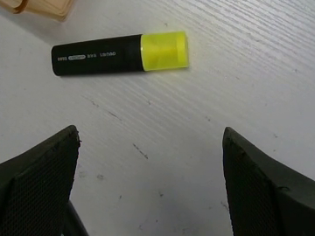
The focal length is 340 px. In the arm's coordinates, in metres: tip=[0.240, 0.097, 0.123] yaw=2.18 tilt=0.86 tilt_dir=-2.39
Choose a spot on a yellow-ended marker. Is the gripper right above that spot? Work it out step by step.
Yellow-ended marker: at (121, 52)
Spot straight below the gripper: (180, 112)
Error right in the picture ≈ -0.042 m
Error up in the picture ≈ 0.044 m
Picture right, in the arm's axes = (cos(yaw), sin(yaw)) = (cos(2.18), sin(2.18)) = (-0.572, 0.820)
Picture up, in the arm's axes = (-sin(yaw), cos(yaw)) = (-0.820, -0.572)
Move = error right * picture right + error up * picture up = -0.042 * (-0.572, 0.820) + 0.044 * (-0.820, -0.572) = (-0.012, -0.060) m
Goal = tip + move = (0.240, 0.097) + (-0.012, -0.060) = (0.228, 0.037) m
Distance to move = sqrt((-0.012)^2 + (-0.060)^2) = 0.061 m
Lined up (within 0.02 m)? 0.061 >= 0.02, so no
